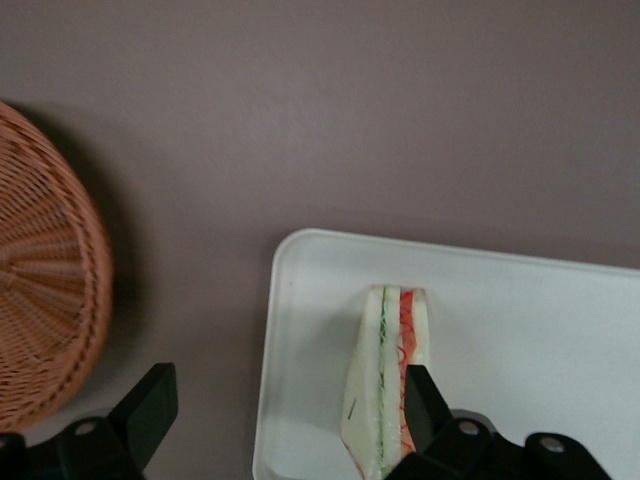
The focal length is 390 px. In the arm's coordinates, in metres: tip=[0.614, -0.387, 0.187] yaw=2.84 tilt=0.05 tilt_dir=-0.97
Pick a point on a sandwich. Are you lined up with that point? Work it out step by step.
Sandwich: pixel (385, 380)
Where the gripper would land: (316, 277)
Gap right in the picture ≈ 0.054 m
Gap up in the picture ≈ -0.066 m
Picture right, in the arm's axes = (cos(yaw), sin(yaw)) = (cos(2.84), sin(2.84)) = (-0.955, 0.297)
Picture up, in the arm's axes = (-sin(yaw), cos(yaw)) = (-0.297, -0.955)
Move = gap right · picture right + gap up · picture up = 0.054 · (-0.955, 0.297) + (-0.066) · (-0.297, -0.955) = (-0.032, 0.079) m
Goal = tip + move = (0.614, -0.387) + (-0.032, 0.079) = (0.582, -0.308) m
Length of the move = √((-0.032)² + 0.079²) = 0.085 m
Lined up (within 0.02 m)? 0.085 ≥ 0.02, so no
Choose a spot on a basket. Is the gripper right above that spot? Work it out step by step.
Basket: pixel (41, 311)
Where the gripper would land: (316, 277)
Gap right in the picture ≈ -0.246 m
Gap up in the picture ≈ -0.028 m
Picture right, in the arm's axes = (cos(yaw), sin(yaw)) = (cos(2.84), sin(2.84)) = (-0.955, 0.297)
Picture up, in the arm's axes = (-sin(yaw), cos(yaw)) = (-0.297, -0.955)
Move = gap right · picture right + gap up · picture up = -0.246 · (-0.955, 0.297) + (-0.028) · (-0.297, -0.955) = (0.243, -0.046) m
Goal = tip + move = (0.614, -0.387) + (0.243, -0.046) = (0.857, -0.433) m
Length of the move = √(0.243² + (-0.046)²) = 0.247 m
Lined up (within 0.02 m)? 0.247 ≥ 0.02, so no
